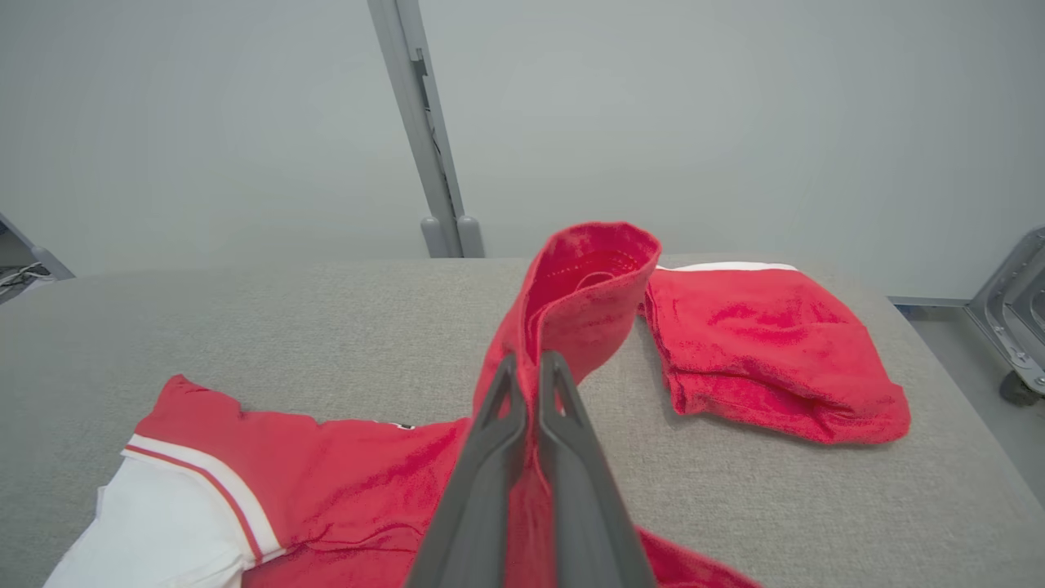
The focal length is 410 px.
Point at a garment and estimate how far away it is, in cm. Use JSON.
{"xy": [771, 362], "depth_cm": 24.6}
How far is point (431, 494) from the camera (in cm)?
23.3
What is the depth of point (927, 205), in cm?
62.4
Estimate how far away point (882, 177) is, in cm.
60.6
